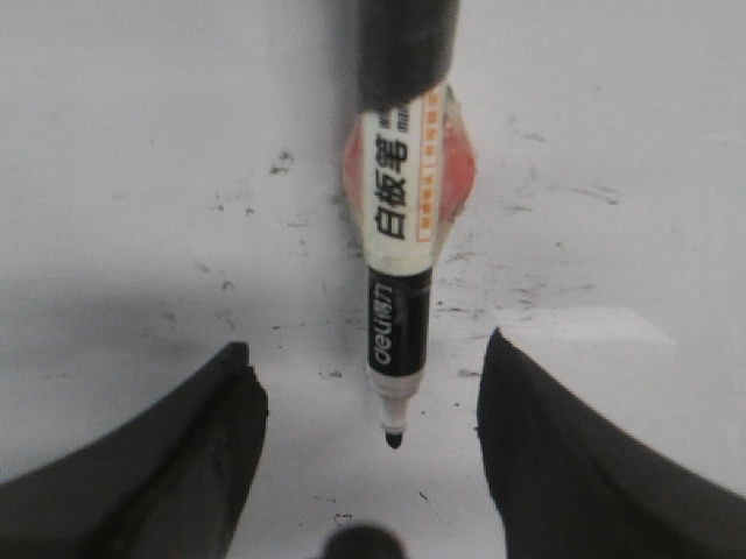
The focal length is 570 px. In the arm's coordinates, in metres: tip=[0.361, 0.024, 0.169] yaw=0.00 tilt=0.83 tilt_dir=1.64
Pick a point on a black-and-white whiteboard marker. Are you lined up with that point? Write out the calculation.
Black-and-white whiteboard marker: pixel (398, 232)
Going straight down, the gripper lands at: (382, 469)
Error right in the image ~ 0.006 m
Error up in the image ~ 0.033 m
Image right, in the arm's axes = (cos(yaw), sin(yaw)) = (cos(0.00), sin(0.00)) = (1.000, 0.000)
Image up, in the arm's axes = (-sin(yaw), cos(yaw)) = (0.000, 1.000)
Move = error right * image right + error up * image up = 0.006 * (1.000, 0.000) + 0.033 * (0.000, 1.000) = (0.006, 0.033) m
Goal = tip + move = (0.361, 0.024) + (0.006, 0.033) = (0.367, 0.057) m
Distance to move = sqrt(0.006**2 + 0.033**2) = 0.034 m
Lined up (within 0.02 m)? 0.034 >= 0.02, so no
